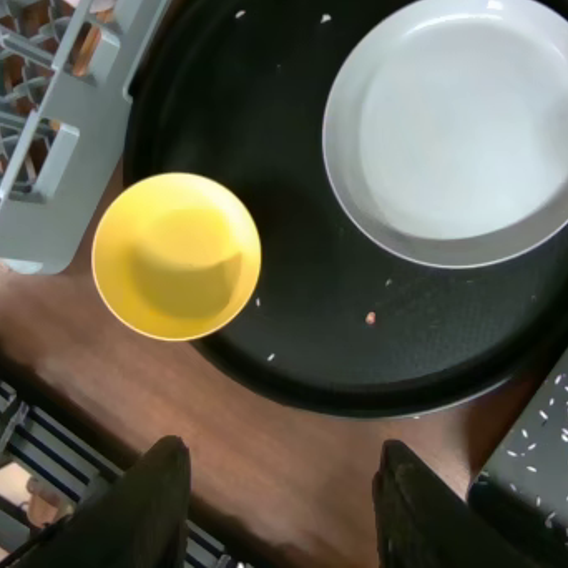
Question: Would the yellow bowl at (176, 241) go between two walls 20 cm apart?
(1) Yes
(2) No
Answer: 1

Question: The yellow bowl at (176, 241) is how far from the black tray at (233, 92)?
(1) 12.6 cm
(2) 6.4 cm
Answer: 1

Question: Estimate the camera's range to the yellow bowl at (176, 241).
(1) 21.1 cm
(2) 42.8 cm
Answer: 2

